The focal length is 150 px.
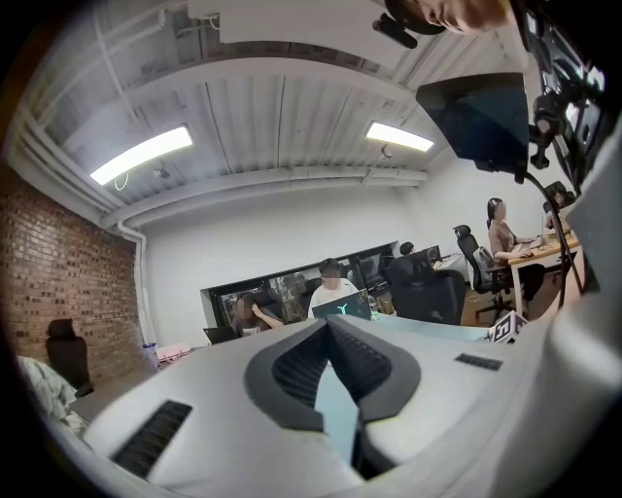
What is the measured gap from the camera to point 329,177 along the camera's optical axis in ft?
6.281

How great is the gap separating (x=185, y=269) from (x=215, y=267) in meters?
0.452

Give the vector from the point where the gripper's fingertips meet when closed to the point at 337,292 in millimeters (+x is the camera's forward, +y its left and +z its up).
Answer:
(1203, -221, -376)

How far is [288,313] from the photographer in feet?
6.635

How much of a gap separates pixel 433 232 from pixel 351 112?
8.317 feet

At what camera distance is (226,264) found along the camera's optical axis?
1.806 meters

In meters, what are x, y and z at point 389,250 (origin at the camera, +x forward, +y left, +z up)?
(2.721, -1.512, -0.089)

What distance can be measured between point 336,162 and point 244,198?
1.596m

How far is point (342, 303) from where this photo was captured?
794 millimetres

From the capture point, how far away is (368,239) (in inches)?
96.17

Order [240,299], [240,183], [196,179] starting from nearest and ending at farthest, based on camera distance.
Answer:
[240,299], [240,183], [196,179]

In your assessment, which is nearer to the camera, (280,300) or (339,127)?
(339,127)

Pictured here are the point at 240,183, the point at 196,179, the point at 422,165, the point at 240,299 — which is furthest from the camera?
the point at 422,165

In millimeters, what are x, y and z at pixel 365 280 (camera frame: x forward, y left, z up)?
(2472, -934, -613)

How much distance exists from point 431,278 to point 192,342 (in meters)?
2.582

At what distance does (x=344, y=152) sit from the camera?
203.0cm

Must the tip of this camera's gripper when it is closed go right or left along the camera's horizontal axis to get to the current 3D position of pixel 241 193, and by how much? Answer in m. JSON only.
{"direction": "left", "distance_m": 0.870}

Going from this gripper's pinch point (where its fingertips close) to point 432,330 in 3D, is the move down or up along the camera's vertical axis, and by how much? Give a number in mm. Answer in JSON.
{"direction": "down", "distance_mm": 317}

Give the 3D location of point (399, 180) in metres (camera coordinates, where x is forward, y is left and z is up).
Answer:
(2.281, -1.556, 1.177)

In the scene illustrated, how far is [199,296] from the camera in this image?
1.601 metres

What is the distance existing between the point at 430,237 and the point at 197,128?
392.7 cm

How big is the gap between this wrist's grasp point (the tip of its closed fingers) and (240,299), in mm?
1409

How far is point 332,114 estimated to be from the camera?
1352 mm

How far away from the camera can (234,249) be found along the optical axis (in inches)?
73.73

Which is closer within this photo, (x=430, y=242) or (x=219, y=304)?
(x=219, y=304)

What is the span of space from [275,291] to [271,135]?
205.4 cm

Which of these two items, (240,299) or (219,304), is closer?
(240,299)
